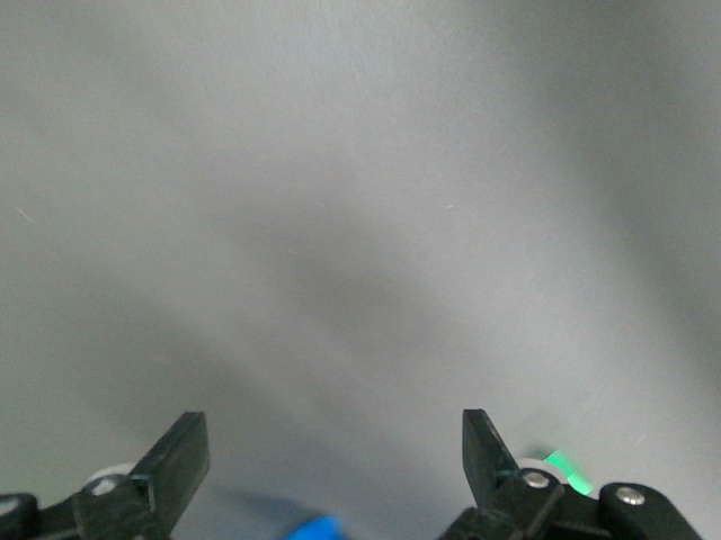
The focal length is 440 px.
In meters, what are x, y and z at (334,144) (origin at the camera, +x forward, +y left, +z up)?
(0.332, 0.023, 0.099)

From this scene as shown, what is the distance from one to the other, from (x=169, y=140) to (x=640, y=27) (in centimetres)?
35.3

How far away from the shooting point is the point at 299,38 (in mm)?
304

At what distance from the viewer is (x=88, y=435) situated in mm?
424

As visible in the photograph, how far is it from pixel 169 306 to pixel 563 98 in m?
0.361

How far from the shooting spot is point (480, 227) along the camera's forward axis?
0.363 metres

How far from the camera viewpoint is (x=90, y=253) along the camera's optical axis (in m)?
0.356

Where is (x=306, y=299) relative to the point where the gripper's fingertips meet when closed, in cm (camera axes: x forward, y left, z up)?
(21.6, 3.9, 4.0)

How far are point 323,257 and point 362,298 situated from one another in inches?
1.99

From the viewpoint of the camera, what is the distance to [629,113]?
33.4cm

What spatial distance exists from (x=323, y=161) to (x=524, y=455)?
1.203ft

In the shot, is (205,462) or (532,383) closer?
(205,462)

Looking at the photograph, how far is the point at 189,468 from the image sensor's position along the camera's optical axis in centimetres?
13.5

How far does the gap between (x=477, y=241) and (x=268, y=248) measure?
174mm

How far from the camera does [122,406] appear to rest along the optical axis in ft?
1.357

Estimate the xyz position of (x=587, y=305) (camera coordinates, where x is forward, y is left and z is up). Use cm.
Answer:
(39.7, -20.4, -2.8)

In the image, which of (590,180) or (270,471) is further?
(270,471)

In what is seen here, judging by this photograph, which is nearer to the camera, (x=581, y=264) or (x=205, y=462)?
(x=205, y=462)

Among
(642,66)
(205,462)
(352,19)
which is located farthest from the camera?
(642,66)

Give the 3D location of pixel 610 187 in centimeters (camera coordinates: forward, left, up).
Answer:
(35.5, -20.2, 7.2)

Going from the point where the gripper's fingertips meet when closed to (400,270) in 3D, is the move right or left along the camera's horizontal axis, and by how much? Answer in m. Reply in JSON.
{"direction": "right", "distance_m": 0.041}

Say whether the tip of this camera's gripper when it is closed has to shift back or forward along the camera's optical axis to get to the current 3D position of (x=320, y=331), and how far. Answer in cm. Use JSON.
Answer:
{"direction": "forward", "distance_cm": 22.9}

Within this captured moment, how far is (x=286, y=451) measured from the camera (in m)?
0.443

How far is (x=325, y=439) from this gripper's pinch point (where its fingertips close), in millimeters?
296

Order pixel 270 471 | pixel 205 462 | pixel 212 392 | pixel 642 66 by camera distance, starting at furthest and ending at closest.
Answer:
pixel 270 471 > pixel 212 392 > pixel 642 66 > pixel 205 462

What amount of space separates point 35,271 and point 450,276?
348 mm

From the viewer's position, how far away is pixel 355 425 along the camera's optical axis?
0.435 m
